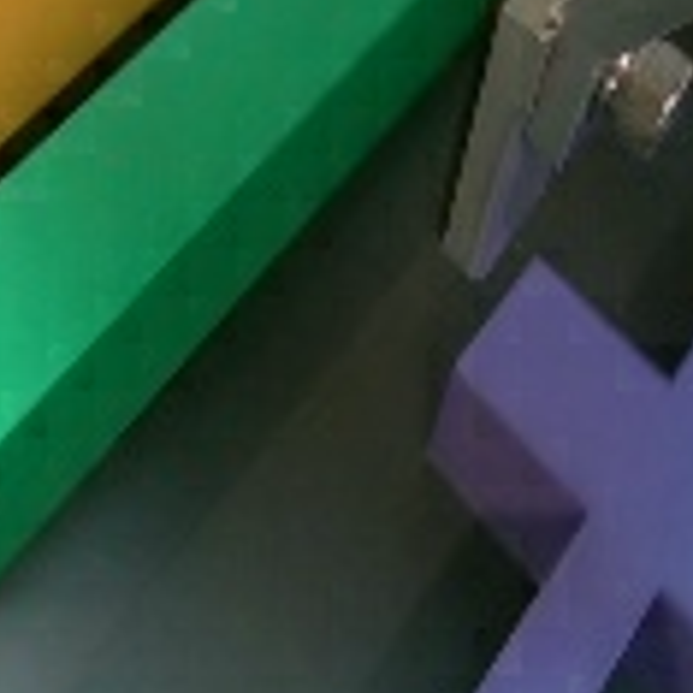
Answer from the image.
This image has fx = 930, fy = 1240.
Please identify which of the surface at column 133, row 346 and the surface at column 352, row 393 is nearest the camera. Answer: Going with the surface at column 133, row 346.
What distance separates the surface at column 494, row 618 from the camera? Answer: 0.208 m, roughly.
How far into the scene is the surface at column 115, row 328, counting from the camera? Answer: Close to 0.183 m.
Which is the closer of the two, the surface at column 310, row 228 or the surface at column 121, row 91? Answer: The surface at column 121, row 91 is closer.
